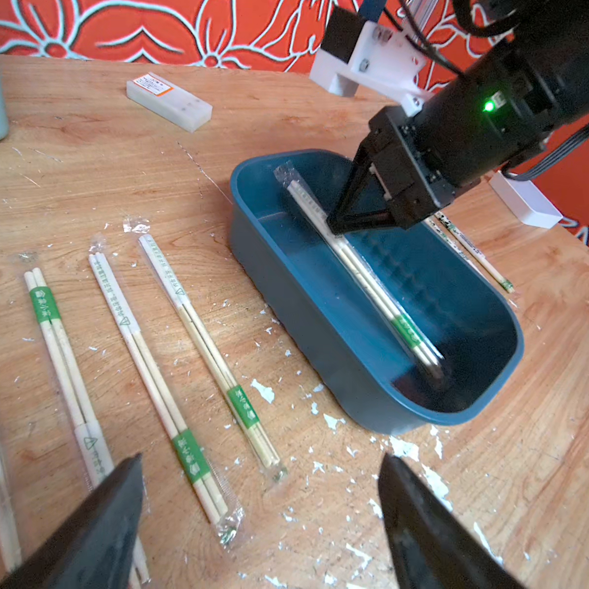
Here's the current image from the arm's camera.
**Question:** Is the blue box at [460, 309] at a distance of less than 0.5 m from the tips of the gripper fingers? Reply YES or NO.
**Answer:** YES

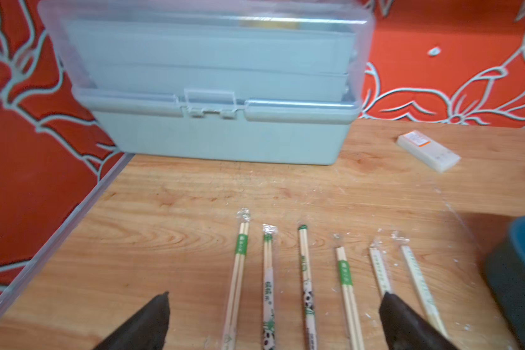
**Question:** Is the storage box at [232, 79] at a distance of less than 0.54 m from the tips of the gripper fingers? Reply YES or NO.
**Answer:** YES

